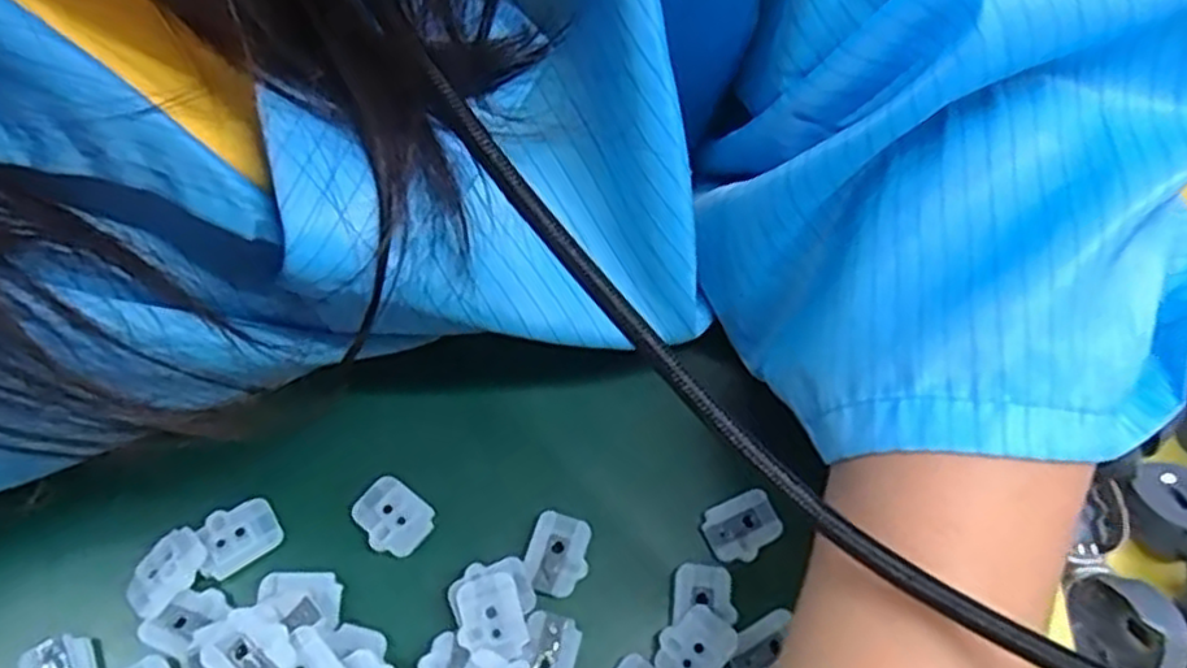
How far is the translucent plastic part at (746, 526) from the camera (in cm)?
24.7
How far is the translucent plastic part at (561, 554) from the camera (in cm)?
23.6
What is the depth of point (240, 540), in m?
0.23
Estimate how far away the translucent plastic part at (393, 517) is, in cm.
23.8
